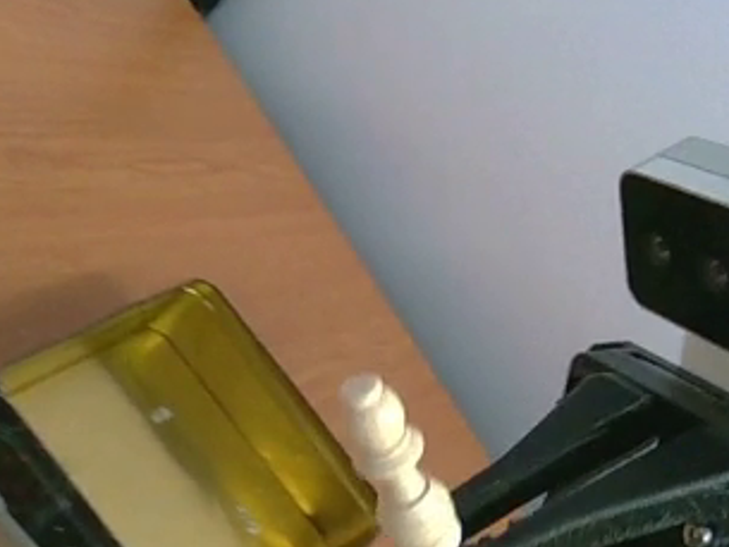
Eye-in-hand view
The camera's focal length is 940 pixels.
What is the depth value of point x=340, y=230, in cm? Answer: Roughly 86.8 cm.
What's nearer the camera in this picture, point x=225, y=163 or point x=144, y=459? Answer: Point x=144, y=459.
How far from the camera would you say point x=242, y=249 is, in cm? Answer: Roughly 66.4 cm.
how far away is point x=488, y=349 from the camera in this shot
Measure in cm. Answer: Roughly 80.9 cm.
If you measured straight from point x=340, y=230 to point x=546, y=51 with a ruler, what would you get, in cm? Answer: Roughly 23.8 cm.
